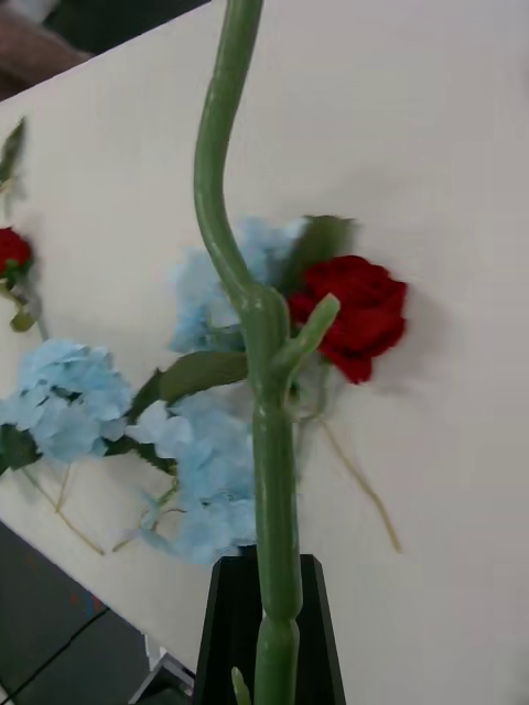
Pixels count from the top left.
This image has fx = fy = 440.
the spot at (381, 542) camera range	35.0 cm
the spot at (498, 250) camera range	29.3 cm
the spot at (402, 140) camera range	32.8 cm
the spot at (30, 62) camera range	139.5 cm
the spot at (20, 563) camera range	237.9 cm
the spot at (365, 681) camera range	36.3 cm
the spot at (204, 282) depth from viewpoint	33.1 cm
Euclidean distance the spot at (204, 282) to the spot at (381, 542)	25.2 cm
